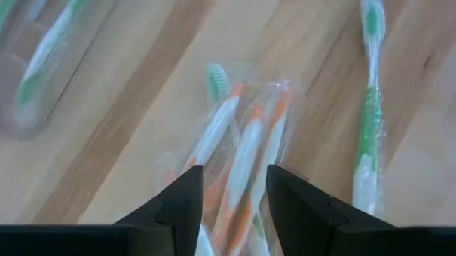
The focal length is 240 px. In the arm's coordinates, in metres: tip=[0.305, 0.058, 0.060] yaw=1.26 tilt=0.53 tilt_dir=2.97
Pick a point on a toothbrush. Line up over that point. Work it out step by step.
Toothbrush: at (239, 176)
Going straight down, the gripper lands at: (238, 175)
Offset right in the image ≈ 0.000 m
Offset up in the image ≈ -0.001 m
Image right, in the arm's axes = (cos(yaw), sin(yaw)) = (cos(1.26), sin(1.26)) = (0.306, 0.952)
Image up, in the arm's axes = (-sin(yaw), cos(yaw)) = (-0.952, 0.306)
Move = offset right × image right + offset up × image up = 0.000 × (0.306, 0.952) + (-0.001) × (-0.952, 0.306) = (0.001, 0.000) m
New position = tip + move = (0.305, 0.058) + (0.001, 0.000) = (0.306, 0.058) m
Distance to move = √(0.001² + 0.000²) = 0.001 m
Lined up already (within 0.02 m)? 0.001 < 0.02, so yes
